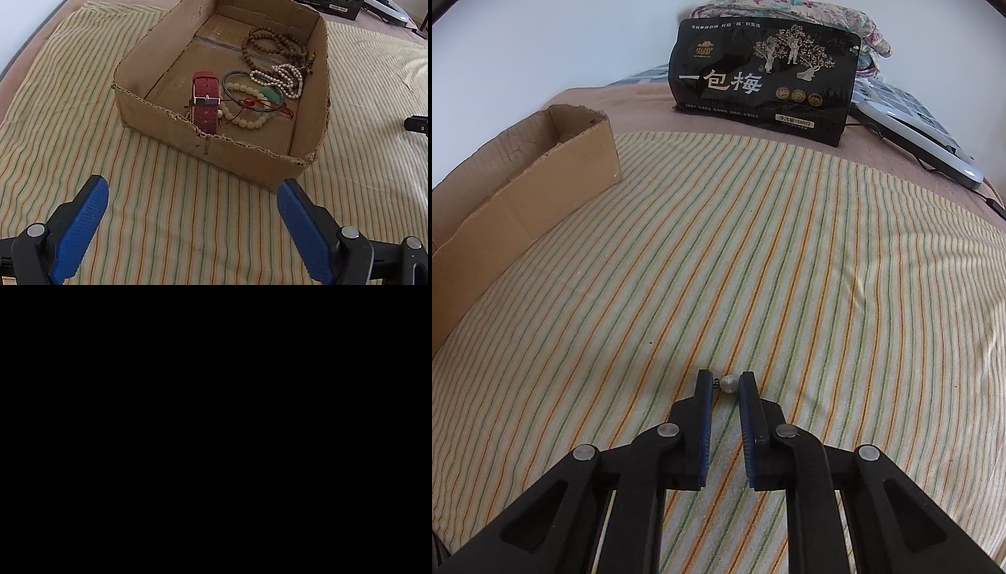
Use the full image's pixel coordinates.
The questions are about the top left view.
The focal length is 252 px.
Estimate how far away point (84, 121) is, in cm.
24.0
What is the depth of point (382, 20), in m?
0.484
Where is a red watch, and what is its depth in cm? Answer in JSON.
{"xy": [204, 101], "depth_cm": 18.8}
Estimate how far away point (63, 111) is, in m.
0.246
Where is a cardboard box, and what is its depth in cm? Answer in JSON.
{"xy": [254, 158], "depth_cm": 17.0}
